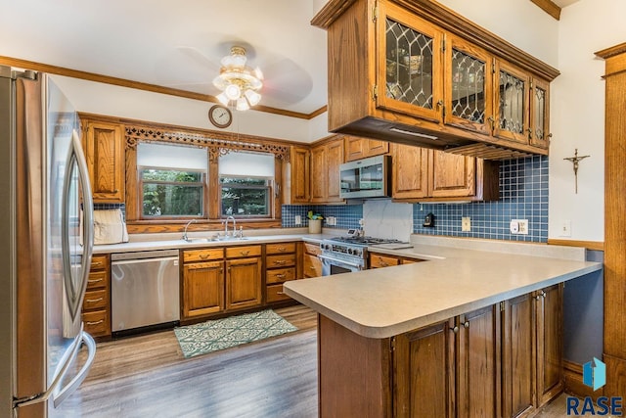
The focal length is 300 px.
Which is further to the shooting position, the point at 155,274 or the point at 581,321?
the point at 155,274

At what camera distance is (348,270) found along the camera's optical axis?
334cm

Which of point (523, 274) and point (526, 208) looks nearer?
point (523, 274)

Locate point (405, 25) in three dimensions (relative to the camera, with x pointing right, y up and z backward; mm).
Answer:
(449, 889, -1450)

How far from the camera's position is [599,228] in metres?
2.06

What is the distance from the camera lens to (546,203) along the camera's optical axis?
7.54ft

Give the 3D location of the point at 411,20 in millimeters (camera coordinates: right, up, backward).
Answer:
(482, 926, -1464)

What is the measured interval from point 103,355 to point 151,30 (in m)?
2.87

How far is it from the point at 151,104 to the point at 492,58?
359 cm

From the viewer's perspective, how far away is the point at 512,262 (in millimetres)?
2070

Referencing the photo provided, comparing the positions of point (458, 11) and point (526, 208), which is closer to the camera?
point (458, 11)

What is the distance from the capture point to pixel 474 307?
4.16 ft

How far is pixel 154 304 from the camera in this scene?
3217 millimetres

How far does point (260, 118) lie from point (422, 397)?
395cm

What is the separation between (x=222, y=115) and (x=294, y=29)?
1.94 m

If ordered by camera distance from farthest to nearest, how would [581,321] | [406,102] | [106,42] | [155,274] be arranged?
[155,274] > [106,42] > [581,321] > [406,102]

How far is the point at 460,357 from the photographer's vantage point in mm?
1354

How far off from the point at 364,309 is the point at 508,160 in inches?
82.9

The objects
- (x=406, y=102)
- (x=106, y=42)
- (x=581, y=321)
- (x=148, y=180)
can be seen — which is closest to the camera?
(x=406, y=102)

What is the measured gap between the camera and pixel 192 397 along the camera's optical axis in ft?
6.86

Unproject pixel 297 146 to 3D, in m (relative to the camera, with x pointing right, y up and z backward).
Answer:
(-0.23, 0.97, -4.62)

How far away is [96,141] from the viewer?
130 inches

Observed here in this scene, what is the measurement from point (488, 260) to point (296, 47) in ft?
7.91
